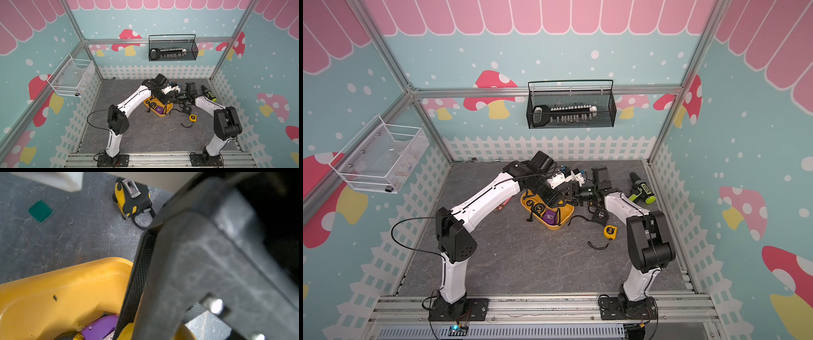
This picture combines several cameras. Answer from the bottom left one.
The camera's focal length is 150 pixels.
A grasp on the green chip near (41,212) requires a jaw opening of about 30 mm.
